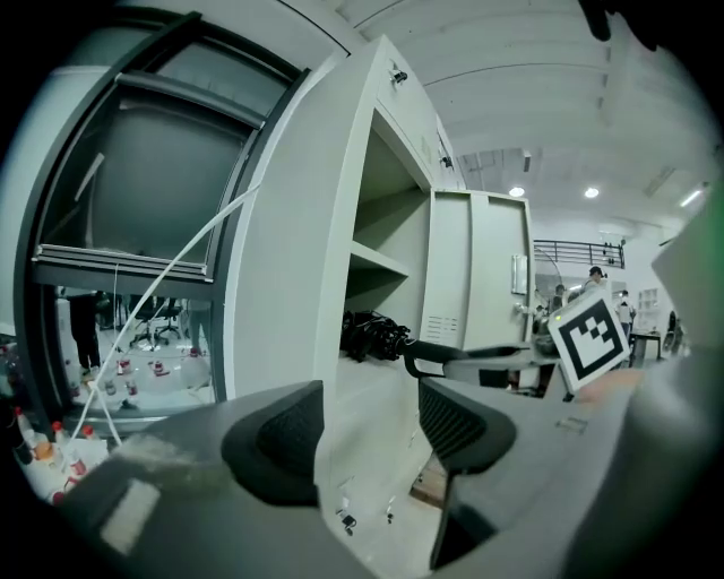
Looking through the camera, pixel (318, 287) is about 15 cm away.
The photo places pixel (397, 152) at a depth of 27 cm.
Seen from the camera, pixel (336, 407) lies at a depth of 17 cm.
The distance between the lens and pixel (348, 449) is 19 cm.
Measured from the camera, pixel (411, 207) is 42 cm away.
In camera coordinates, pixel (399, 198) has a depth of 44 cm.
